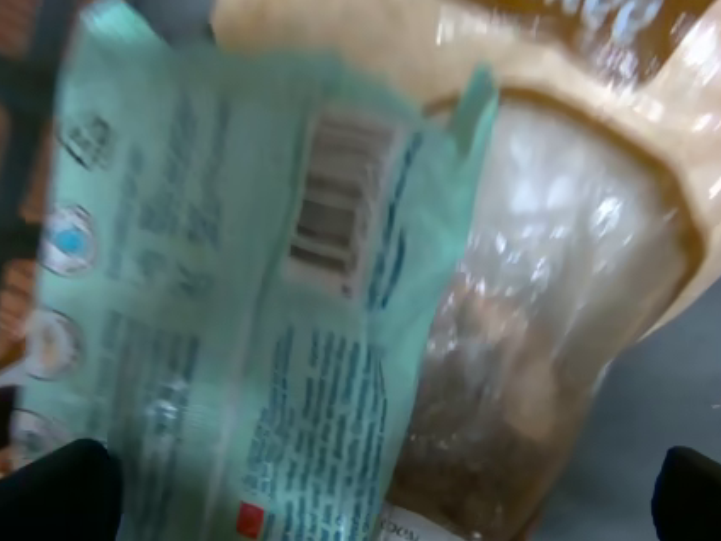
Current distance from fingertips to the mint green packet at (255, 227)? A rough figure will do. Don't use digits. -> two inches
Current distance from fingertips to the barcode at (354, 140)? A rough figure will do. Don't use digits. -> two inches
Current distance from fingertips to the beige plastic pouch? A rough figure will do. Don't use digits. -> four inches
